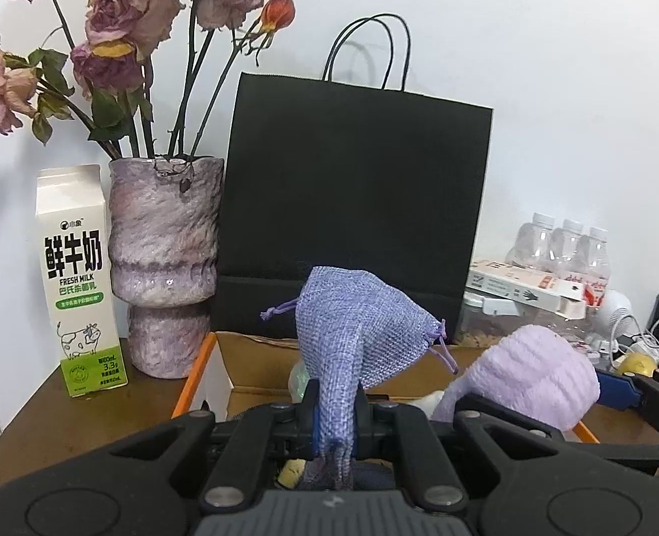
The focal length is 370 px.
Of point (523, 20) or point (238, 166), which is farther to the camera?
point (523, 20)

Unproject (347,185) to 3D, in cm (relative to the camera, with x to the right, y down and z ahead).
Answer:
(1.7, -7.8, 34.5)

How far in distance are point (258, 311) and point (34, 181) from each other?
0.402m

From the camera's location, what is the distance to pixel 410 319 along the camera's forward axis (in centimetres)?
17.4

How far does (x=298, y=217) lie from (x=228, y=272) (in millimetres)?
86

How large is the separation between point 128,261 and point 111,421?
0.517 ft

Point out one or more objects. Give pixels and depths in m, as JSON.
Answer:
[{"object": "milk carton", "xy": [79, 283], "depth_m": 0.299}, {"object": "black paper bag", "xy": [357, 197], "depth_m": 0.348}, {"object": "open orange-edged cardboard box", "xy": [196, 377], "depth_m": 0.277}, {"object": "blue-purple woven drawstring pouch", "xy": [362, 332], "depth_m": 0.145}]

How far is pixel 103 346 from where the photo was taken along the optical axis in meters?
0.328

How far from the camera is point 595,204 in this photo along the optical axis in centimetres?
48.3

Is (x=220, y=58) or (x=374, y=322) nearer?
(x=374, y=322)

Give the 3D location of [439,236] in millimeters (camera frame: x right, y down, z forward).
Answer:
(108, -32, 357)

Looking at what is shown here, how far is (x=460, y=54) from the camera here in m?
0.414

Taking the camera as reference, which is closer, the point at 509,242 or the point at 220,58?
the point at 220,58

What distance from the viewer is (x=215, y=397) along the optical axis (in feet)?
1.036

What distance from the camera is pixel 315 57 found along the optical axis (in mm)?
406

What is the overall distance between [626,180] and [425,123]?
1.432ft

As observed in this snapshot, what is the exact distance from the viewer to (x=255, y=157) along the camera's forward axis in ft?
1.091

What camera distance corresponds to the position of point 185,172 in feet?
1.051
